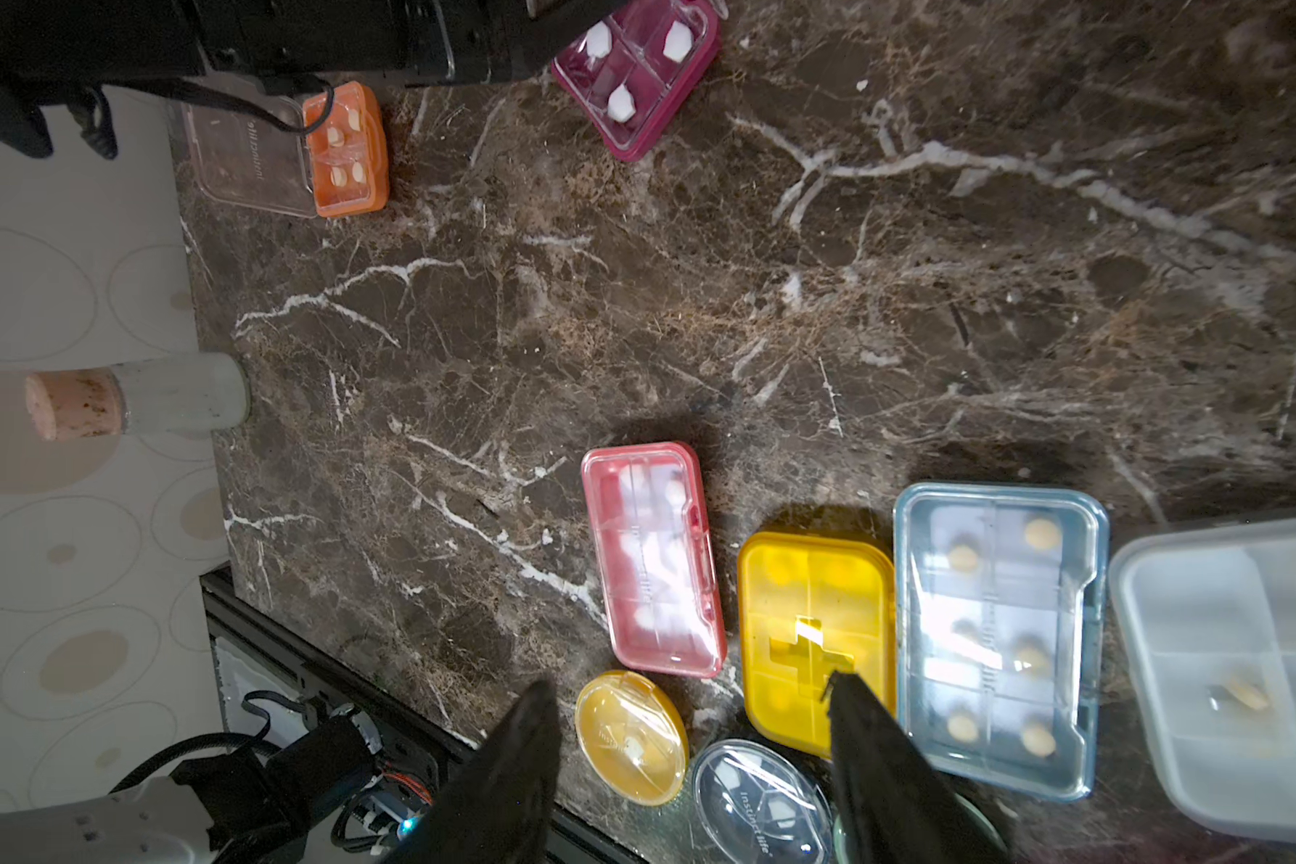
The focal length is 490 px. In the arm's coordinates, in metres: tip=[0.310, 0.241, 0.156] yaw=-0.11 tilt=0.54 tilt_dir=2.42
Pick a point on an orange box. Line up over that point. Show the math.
Orange box: pixel (345, 143)
Where the gripper would land: (838, 495)
Error right in the picture ≈ -0.320 m
Error up in the picture ≈ 0.183 m
Picture right, in the arm's axes = (cos(yaw), sin(yaw)) = (cos(-0.11), sin(-0.11)) = (0.994, -0.110)
Picture up, in the arm's axes = (-sin(yaw), cos(yaw)) = (0.110, 0.994)
Move = error right × picture right + error up × picture up = -0.320 × (0.994, -0.110) + 0.183 × (0.110, 0.994) = (-0.298, 0.217) m
New position = tip + move = (0.310, 0.241) + (-0.298, 0.217) = (0.012, 0.458) m
Length of the move = √((-0.298)² + 0.217²) = 0.369 m
Lined up already (within 0.02 m)? 0.369 ≥ 0.02, so no
